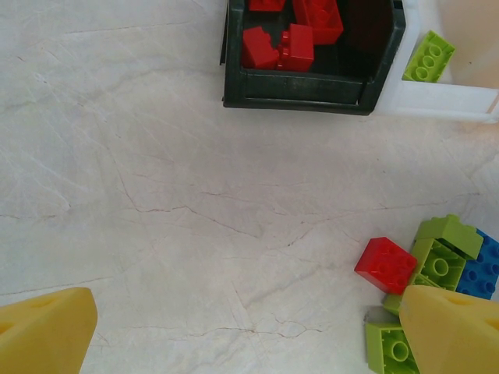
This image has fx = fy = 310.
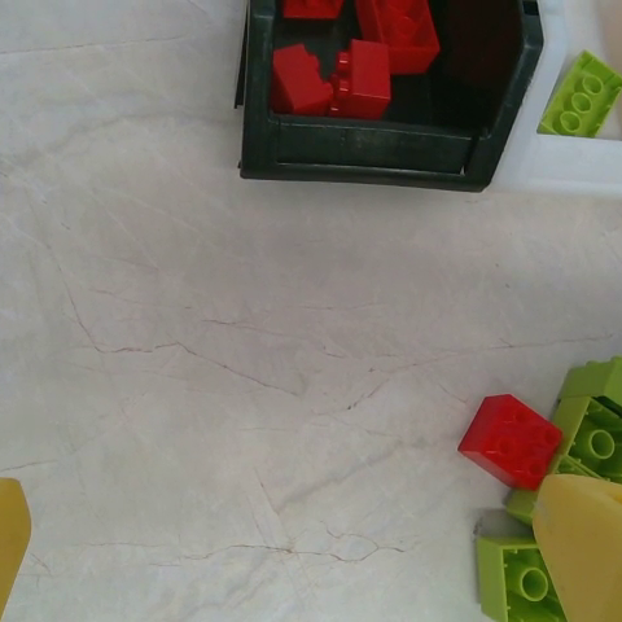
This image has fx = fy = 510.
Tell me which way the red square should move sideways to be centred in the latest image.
left
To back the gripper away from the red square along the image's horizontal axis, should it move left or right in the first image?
left
